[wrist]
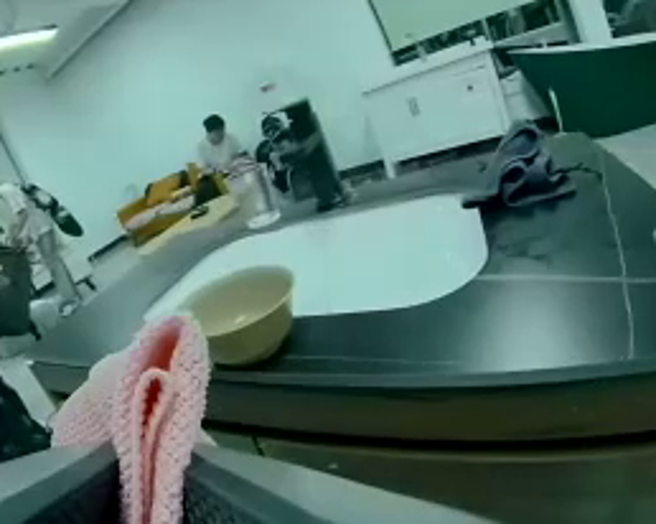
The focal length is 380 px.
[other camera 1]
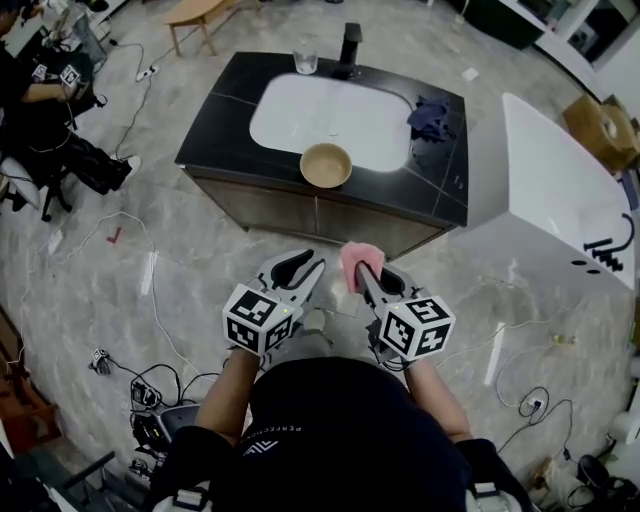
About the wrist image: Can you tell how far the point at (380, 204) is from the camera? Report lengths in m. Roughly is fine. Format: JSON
{"value_m": 0.6}
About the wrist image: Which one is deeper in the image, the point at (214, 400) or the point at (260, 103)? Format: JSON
{"value": "point at (260, 103)"}
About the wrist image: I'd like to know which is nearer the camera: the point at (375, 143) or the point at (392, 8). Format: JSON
{"value": "point at (392, 8)"}
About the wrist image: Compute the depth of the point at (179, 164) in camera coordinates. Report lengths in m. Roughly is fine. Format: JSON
{"value_m": 4.3}
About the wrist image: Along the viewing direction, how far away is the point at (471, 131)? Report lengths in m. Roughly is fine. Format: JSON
{"value_m": 3.0}
